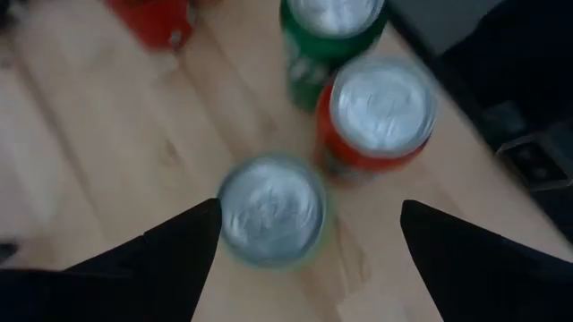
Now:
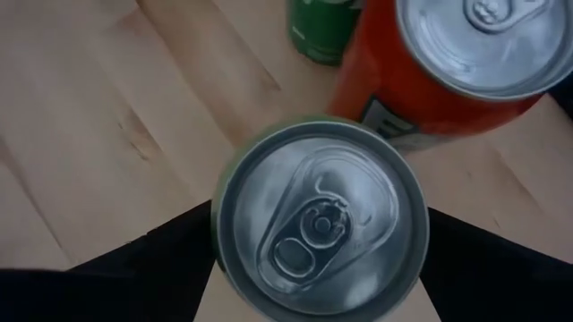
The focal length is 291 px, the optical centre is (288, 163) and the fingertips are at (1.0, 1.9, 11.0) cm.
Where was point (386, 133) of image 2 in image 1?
[338, 170]
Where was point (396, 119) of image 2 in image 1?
[340, 163]
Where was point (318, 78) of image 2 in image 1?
[306, 123]
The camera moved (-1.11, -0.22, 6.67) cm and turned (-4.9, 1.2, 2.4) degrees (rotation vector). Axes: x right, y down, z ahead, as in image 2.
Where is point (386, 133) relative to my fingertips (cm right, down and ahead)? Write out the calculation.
Match in image 1: (338, 170)
Lens distortion: small
Without the rotation = (338, 170) rotated by (4.9, -1.2, -2.4) degrees = (332, 143)
Disparity in x = 332 - 386 = -54 px
Pixels from centre = 332 - 288 = 44 px
Depth = (focal length * move right - pixels from centre * move ahead) / disparity = (291 * (-1.11) - 44 * 6.67) / (-54) = (-323.01 - 293.48) / (-54) = -616.49 / (-54) = 11.4 cm
Right of the camera = (x - centre x) * depth / focal length = (386 - 288) * 11.4 / 291 = 3.8 cm
Down from the camera = (y - centre y) * depth / focal length = (133 - 163) * 11.4 / 291 = -1.2 cm
Offset = (right, down, depth) - fingertips = (3.8, -1.2, 11.4) - (1.0, 1.9, 11.0) = (2.8, -3.1, 0.4) cm
If I closed now, would that point be between the fingertips? no
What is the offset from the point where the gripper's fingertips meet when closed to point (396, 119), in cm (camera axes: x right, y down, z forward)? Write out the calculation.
Match in image 1: (340, 163)
Lens distortion: small
Without the rotation = (340, 163) rotated by (4.9, -1.2, -2.4) degrees = (333, 136)
Disparity in x = 333 - 396 = -63 px
Pixels from centre = 333 - 288 = 45 px
Depth = (focal length * move right - pixels from centre * move ahead) / disparity = (291 * (-1.11) - 45 * 6.67) / (-63) = (-323.01 - 300.15) / (-63) = -623.16 / (-63) = 9.9 cm
Right of the camera = (x - centre x) * depth / focal length = (396 - 288) * 9.9 / 291 = 3.7 cm
Down from the camera = (y - centre y) * depth / focal length = (119 - 163) * 9.9 / 291 = -1.5 cm
Offset = (right, down, depth) - fingertips = (3.7, -1.5, 9.9) - (1.0, 1.9, 11.0) = (2.7, -3.4, -1.1) cm
If I closed now, would that point be between the fingertips? no
